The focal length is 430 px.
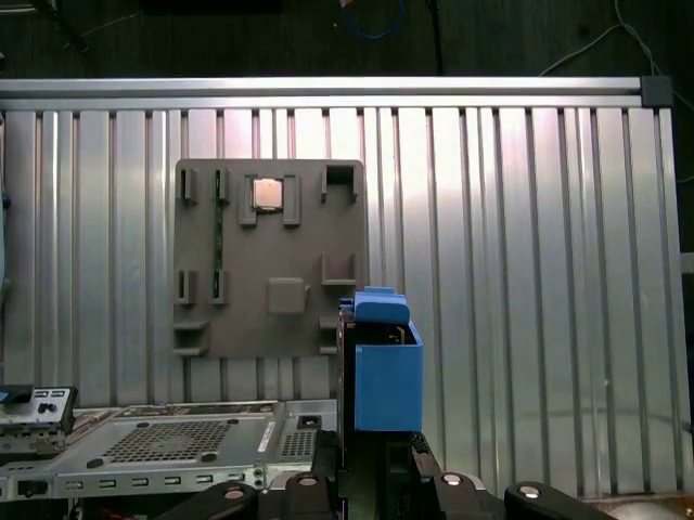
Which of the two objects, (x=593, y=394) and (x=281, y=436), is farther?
(x=593, y=394)

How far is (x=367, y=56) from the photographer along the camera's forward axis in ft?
4.391

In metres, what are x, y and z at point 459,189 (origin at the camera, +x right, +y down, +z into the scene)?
(0.128, -0.087, 0.492)

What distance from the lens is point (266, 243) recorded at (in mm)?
467

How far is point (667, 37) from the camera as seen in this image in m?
1.407

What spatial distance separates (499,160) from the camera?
50.1cm

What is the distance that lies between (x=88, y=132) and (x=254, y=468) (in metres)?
0.402

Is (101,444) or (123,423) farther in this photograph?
(123,423)

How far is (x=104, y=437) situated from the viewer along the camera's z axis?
360 mm

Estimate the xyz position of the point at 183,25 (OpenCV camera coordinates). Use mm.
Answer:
(-504, -739, 1309)

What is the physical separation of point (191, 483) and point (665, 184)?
58.5 centimetres

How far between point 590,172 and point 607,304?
15.6 centimetres

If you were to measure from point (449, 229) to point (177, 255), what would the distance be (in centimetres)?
30.2

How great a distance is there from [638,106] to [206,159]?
1.677 feet

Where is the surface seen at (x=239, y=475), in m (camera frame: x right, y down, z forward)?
(-0.075, 0.146, 0.297)

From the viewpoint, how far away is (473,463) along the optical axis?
0.478m

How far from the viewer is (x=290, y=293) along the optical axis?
0.332 m

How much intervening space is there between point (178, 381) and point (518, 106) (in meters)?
0.498

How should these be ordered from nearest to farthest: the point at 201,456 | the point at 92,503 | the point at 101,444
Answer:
the point at 201,456 → the point at 101,444 → the point at 92,503

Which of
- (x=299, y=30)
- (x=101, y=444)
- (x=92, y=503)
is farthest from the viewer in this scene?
(x=299, y=30)

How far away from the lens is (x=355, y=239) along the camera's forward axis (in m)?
0.474

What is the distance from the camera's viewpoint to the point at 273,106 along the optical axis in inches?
19.02

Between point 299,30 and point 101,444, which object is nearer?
point 101,444
